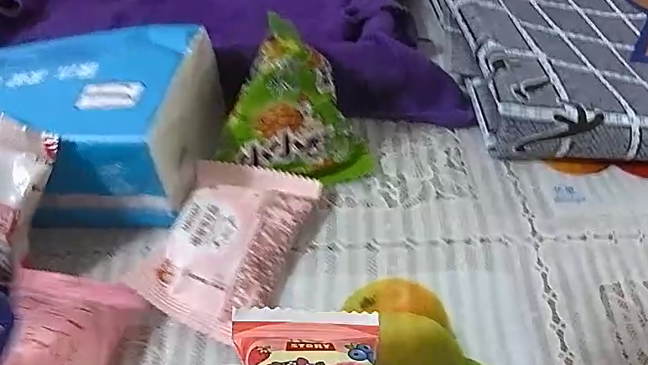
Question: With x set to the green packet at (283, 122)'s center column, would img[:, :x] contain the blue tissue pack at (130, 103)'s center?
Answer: yes

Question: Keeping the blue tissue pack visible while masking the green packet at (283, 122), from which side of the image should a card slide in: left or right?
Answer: right

